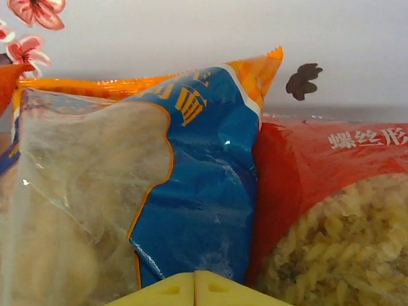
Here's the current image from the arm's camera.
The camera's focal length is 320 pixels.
Q1. To get the tool pointing straight at the blue-and-orange bag at (194, 203), which way do I go and by how much, in inches?
A1. 0.0 inches right, 0.2 inches up

